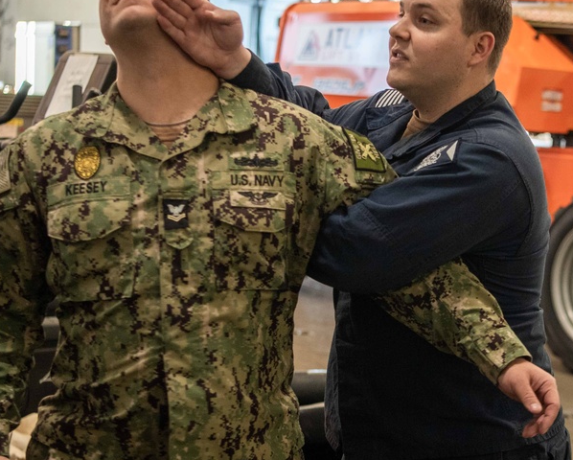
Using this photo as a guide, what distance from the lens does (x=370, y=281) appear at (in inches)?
69.4

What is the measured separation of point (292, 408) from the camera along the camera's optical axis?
1.77m

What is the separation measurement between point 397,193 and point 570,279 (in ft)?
16.3

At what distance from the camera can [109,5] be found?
167 centimetres

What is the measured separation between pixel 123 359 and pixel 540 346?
31.7 inches

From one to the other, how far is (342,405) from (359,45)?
6119 mm

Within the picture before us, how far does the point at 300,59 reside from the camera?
334 inches

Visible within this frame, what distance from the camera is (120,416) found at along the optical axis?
1601mm

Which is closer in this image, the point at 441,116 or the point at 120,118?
the point at 120,118

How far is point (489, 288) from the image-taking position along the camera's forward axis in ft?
6.33

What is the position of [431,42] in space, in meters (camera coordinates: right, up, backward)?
(0.26, 0.33, -1.96)

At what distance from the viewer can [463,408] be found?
6.21ft

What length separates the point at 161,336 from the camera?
1604mm

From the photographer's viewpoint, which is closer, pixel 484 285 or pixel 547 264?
pixel 484 285

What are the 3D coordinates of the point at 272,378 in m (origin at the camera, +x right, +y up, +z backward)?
(-0.02, -0.23, -1.72)

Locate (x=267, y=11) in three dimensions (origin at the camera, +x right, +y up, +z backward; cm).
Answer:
(-36, 420, -2123)

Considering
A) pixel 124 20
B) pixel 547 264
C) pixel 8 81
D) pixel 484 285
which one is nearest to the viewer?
pixel 124 20

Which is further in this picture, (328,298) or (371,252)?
(328,298)

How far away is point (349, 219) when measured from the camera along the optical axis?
1.77 metres

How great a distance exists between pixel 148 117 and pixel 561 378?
4.98m

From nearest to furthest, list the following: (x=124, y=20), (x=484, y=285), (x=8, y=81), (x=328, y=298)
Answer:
(x=124, y=20), (x=484, y=285), (x=328, y=298), (x=8, y=81)

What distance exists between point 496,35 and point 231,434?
888mm

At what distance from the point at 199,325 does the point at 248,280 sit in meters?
0.11
